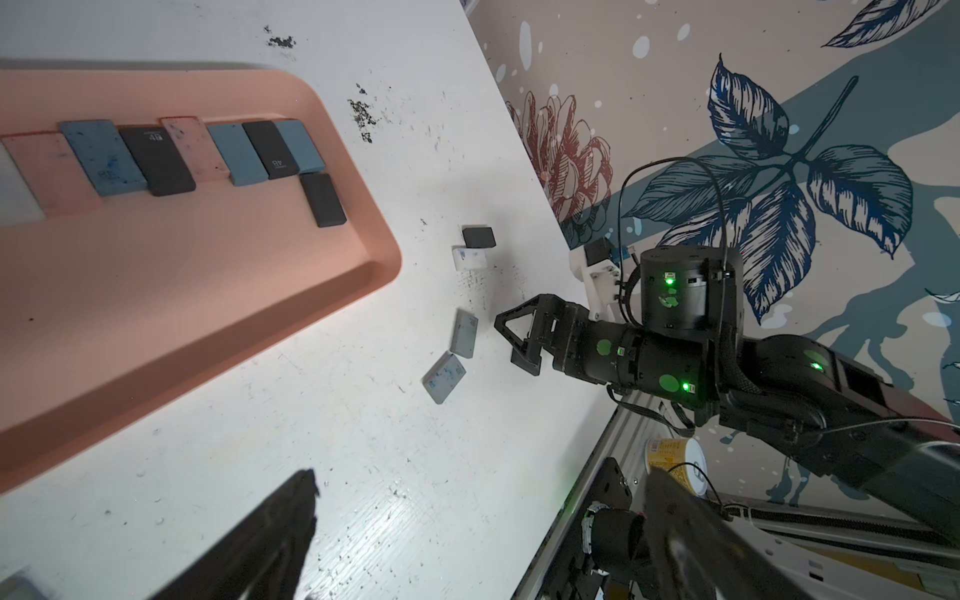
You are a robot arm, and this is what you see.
What vertical correction in the tool frame aligns the tool tip with the dark eraser located at (318, 184) in centimeters?
=> Up 3.3 cm.
how much further does the gripper need to advance to be level with the dark eraser located at (318, 184)
Give it in centimeters.
=> 25.2 cm.
How far from the tips of my gripper is the blue-stained grey eraser located at (295, 134) in centimeters?
=> 32.2 cm.
How far up or down in the gripper frame must the TCP shift to be aligned with the blue eraser located at (95, 140) in centimeters?
=> Up 7.3 cm.
